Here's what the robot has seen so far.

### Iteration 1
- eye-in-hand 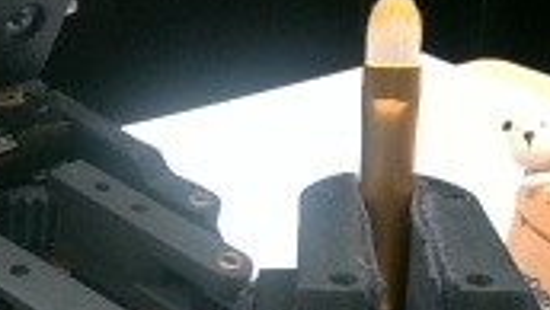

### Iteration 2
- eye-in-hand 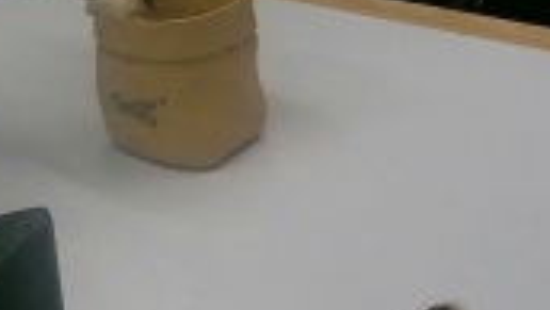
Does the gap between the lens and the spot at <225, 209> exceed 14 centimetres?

yep

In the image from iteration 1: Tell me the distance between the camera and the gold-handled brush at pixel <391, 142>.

around 9.5 centimetres

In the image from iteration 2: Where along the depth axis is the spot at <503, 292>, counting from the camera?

around 25.1 centimetres

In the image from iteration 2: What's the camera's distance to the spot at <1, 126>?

around 40.6 centimetres

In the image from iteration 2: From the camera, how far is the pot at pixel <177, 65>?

around 31.8 centimetres

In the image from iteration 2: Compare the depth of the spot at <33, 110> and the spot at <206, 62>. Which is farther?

the spot at <33, 110>

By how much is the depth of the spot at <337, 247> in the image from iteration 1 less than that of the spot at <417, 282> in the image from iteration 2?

17.7 centimetres

